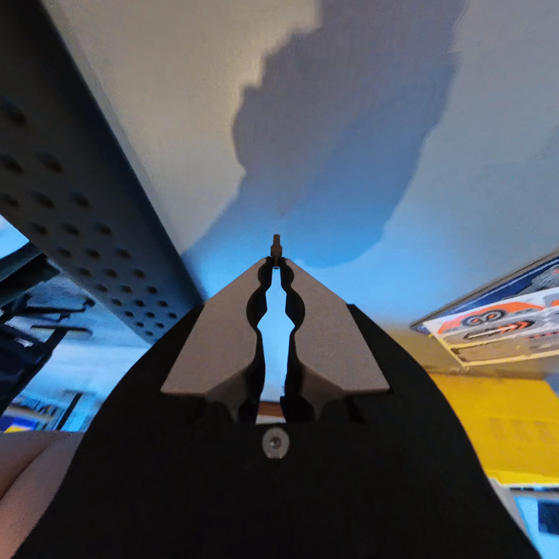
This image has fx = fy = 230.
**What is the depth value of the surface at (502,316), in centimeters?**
approx. 20.9 centimeters

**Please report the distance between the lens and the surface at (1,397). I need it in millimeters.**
approx. 1300 millimeters

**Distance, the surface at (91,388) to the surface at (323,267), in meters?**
approx. 5.132 meters

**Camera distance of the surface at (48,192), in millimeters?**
approx. 137 millimeters

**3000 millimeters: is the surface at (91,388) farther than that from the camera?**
yes

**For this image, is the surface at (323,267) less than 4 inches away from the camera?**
no

